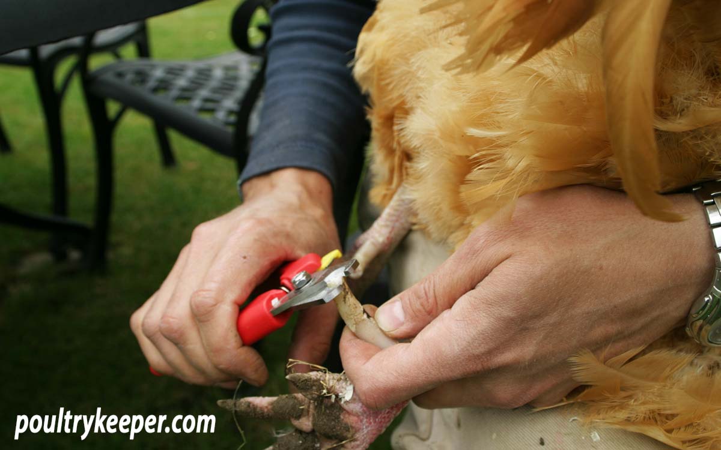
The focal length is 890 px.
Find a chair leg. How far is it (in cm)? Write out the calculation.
Position in the image: (54, 146)
Endpoints: (35, 48), (64, 258)
Apparent size = √((64 − 35)² + (258 − 48)²) = 212 px
Real size ≈ 44.3 cm
Depth = focal length × real size ÷ apparent size = 890 × 44.3 ÷ 212 = 186.0 cm
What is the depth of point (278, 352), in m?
1.636
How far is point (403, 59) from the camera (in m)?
0.829
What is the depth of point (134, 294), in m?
1.808
